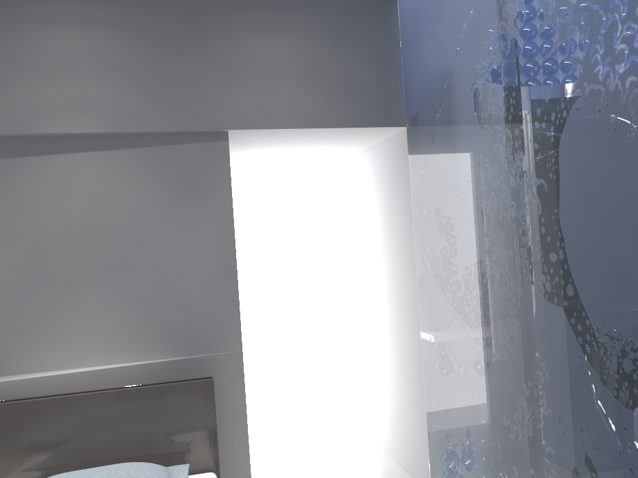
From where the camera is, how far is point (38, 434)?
2.63m

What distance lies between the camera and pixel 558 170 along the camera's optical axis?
6.39 feet

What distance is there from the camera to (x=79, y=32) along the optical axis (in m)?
2.86

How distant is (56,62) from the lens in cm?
283

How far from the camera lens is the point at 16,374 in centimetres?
282

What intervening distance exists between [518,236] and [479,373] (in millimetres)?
721

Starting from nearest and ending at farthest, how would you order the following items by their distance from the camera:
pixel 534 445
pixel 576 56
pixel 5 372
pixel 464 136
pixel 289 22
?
pixel 576 56 < pixel 534 445 < pixel 464 136 < pixel 5 372 < pixel 289 22

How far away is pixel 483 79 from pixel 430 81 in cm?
52

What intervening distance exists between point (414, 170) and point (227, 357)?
134cm

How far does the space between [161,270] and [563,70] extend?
1984mm

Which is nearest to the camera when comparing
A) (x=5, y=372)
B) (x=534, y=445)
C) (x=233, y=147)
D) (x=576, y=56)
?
(x=576, y=56)

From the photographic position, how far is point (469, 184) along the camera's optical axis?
259cm

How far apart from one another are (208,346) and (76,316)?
63 centimetres

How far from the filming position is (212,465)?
2777mm

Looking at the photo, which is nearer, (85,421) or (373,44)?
(85,421)

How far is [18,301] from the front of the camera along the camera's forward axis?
283cm

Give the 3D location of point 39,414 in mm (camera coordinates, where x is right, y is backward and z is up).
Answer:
(-1200, -2633, -752)

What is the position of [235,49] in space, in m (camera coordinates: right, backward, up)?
(-0.41, -3.05, 0.94)

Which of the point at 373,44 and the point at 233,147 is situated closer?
the point at 373,44

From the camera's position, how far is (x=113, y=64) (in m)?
2.90

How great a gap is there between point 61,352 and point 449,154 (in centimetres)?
201

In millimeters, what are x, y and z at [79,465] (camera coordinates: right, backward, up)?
(-1038, -2655, -979)

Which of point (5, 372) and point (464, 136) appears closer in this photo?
point (464, 136)
